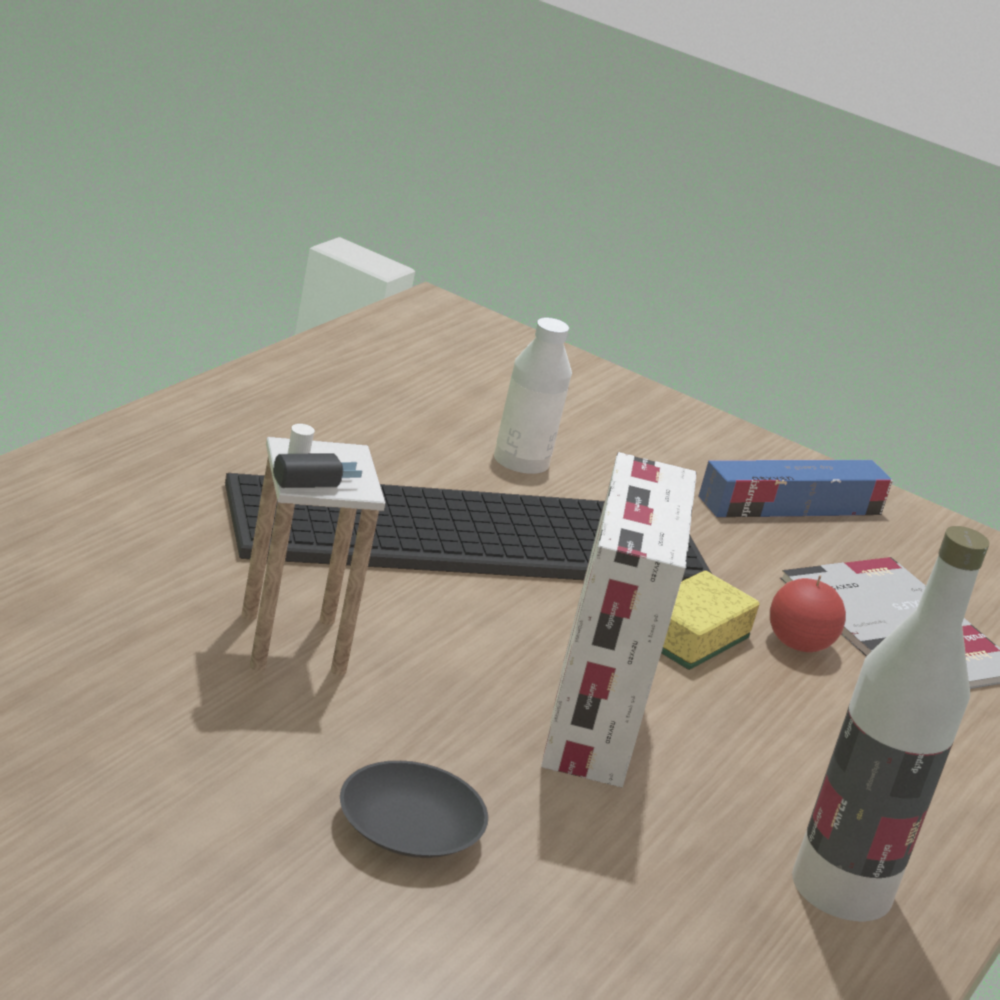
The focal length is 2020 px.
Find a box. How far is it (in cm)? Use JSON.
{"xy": [794, 488], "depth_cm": 198.8}
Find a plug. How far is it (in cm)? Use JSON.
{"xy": [312, 470], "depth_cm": 150.6}
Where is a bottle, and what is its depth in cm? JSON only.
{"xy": [535, 401], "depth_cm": 193.4}
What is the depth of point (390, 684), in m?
1.601
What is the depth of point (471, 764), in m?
1.529
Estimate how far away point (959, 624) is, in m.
1.368
